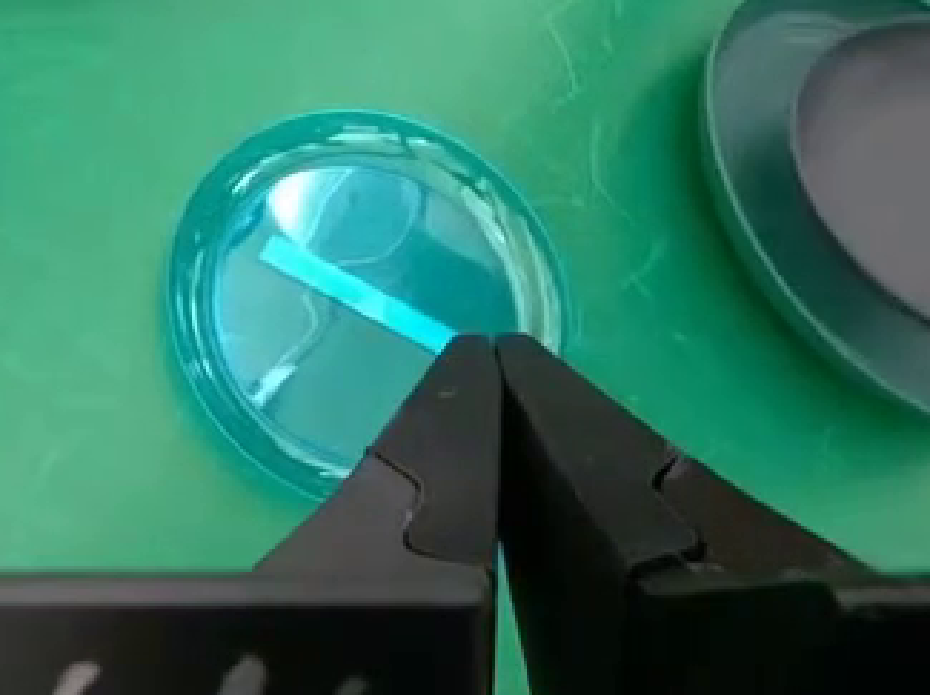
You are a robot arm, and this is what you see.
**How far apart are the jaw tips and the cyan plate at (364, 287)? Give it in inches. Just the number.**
9.9

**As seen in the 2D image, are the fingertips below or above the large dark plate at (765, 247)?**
below

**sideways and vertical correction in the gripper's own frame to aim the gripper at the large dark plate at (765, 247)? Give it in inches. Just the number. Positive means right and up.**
[6.0, -3.6]

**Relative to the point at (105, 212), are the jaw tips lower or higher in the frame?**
lower

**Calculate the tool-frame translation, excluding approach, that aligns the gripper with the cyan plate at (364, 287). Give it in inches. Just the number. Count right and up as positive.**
[-0.9, -3.5]

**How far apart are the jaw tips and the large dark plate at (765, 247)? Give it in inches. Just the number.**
13.3

